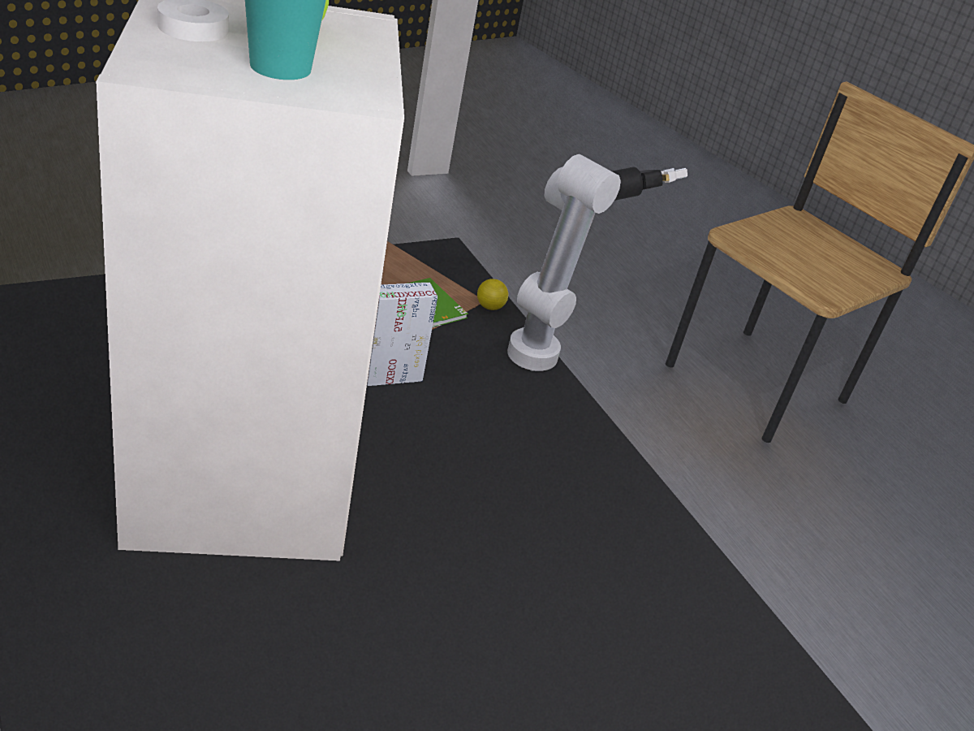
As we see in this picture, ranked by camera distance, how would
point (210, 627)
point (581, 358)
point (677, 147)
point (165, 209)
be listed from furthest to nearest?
point (677, 147) > point (581, 358) > point (210, 627) > point (165, 209)

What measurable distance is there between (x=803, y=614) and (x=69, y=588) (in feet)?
5.674

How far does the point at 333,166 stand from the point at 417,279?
3.005 ft

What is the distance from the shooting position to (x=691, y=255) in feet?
12.177

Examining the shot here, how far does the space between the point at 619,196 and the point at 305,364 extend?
2.688 feet

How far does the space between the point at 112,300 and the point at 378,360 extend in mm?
592

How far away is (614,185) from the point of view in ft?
5.303

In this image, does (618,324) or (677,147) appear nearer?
(618,324)

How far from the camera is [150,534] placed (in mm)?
1297

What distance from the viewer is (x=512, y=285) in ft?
10.937

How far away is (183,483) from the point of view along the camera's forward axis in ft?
4.101

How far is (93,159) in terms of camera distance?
3492 mm

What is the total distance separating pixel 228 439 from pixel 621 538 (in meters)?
0.587

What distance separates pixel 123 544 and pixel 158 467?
14.3 centimetres

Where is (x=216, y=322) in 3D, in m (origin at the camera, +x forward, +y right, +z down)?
(1.113, -0.290, -0.046)

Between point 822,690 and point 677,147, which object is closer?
point 822,690

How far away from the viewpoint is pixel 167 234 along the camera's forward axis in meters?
1.043

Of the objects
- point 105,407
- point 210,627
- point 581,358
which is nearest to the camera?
point 210,627

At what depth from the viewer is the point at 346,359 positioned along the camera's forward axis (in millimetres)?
1159

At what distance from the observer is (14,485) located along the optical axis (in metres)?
1.361

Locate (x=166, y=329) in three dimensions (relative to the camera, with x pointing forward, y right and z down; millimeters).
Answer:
(1112, -343, -39)

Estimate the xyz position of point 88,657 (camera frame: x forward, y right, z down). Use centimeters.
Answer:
(117.9, -45.3, 33.1)

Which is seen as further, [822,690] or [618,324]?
[618,324]
